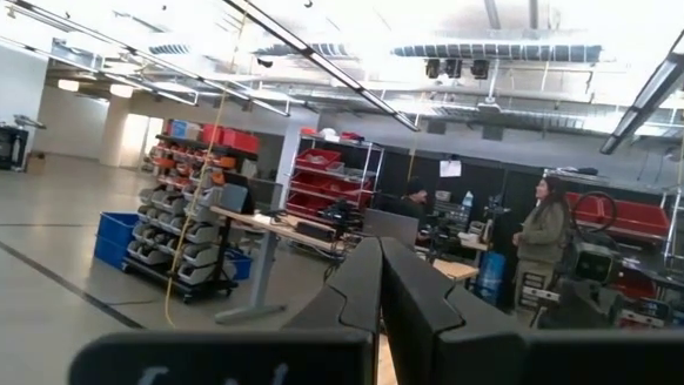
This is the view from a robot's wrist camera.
1. Okay, how far behind the spot at (151, 187) does the red shelves near (347, 179) sit? (Unit: m)
1.85 m
2. Okay, how far behind the dark bar near (111, 362) does the spot at (249, 196) sit? (Unit: m)
2.78 m
3. Okay, how far behind the spot at (643, 290) does the spot at (96, 135) sit? (Unit: m)
2.55 m
4. need distance the red shelves near (347, 179) to the dark bar near (111, 362)
(Unit: m)
5.36 m
5. Let me know whether the white sign near (450, 168) is farther from the camera than 10 m.
no
